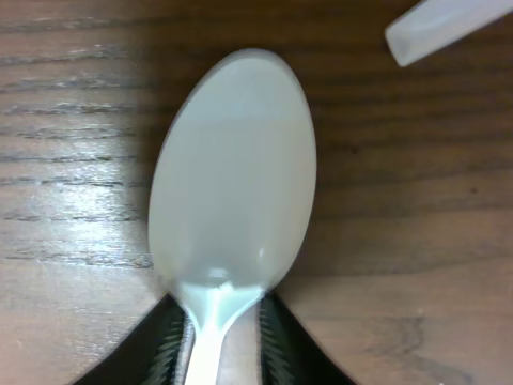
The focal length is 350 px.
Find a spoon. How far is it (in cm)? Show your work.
Pixel: (230, 206)
Opposite edges: (150, 202), (304, 233)
Size in pixels = √((304 - 150)² + (233 - 202)²) = 157 px
True size ≈ 3.6 cm
Depth = focal length × true size / size in pixels = 350 × 3.6 / 157 = 8.0 cm
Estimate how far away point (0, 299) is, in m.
0.096
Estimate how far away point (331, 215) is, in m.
0.083
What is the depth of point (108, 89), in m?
0.070
